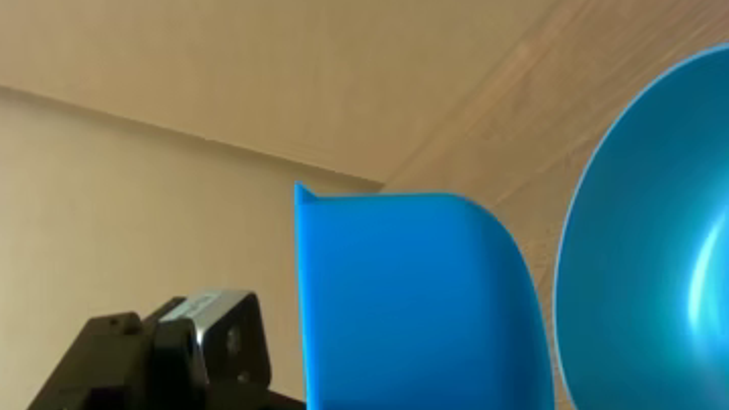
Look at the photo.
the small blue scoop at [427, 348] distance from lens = 12.0 cm
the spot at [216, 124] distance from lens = 90.9 cm
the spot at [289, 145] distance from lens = 93.1 cm
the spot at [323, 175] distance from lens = 100.5 cm
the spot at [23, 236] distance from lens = 86.2 cm
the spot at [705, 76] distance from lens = 26.6 cm
